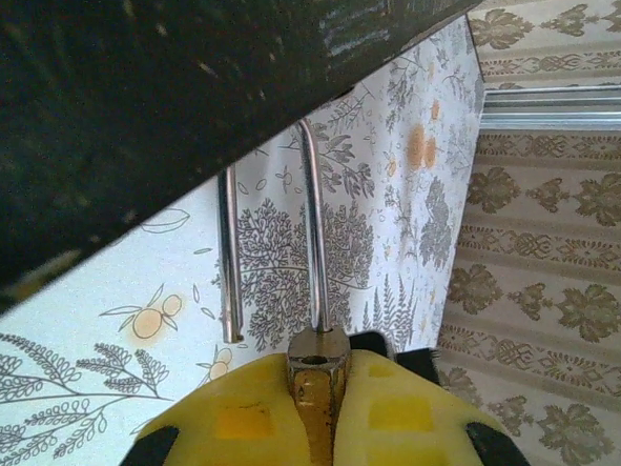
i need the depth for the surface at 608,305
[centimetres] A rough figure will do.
47 centimetres, roughly.
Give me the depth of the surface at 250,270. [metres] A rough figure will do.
Estimated at 0.19 metres.
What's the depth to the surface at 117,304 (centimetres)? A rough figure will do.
The camera is 13 centimetres from the surface at 117,304.
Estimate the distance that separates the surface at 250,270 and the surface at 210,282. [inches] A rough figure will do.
About 1 inch.
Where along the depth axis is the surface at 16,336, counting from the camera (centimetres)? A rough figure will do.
11 centimetres or so.
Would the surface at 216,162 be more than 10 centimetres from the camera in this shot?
no
